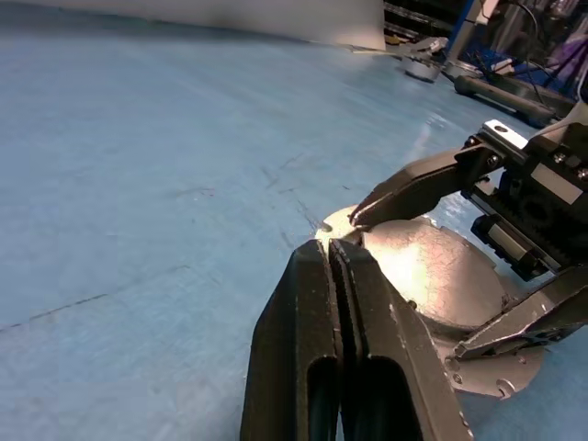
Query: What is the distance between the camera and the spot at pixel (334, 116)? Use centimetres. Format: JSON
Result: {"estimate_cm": 39.8}
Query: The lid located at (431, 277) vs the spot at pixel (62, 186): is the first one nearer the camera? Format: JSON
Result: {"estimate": true}
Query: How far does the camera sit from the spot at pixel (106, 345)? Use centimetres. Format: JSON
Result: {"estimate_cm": 12.3}
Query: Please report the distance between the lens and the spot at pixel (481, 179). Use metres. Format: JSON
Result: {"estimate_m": 0.177}
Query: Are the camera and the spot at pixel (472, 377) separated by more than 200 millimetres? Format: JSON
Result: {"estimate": false}
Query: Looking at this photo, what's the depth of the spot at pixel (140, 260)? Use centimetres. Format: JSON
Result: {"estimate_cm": 15.8}
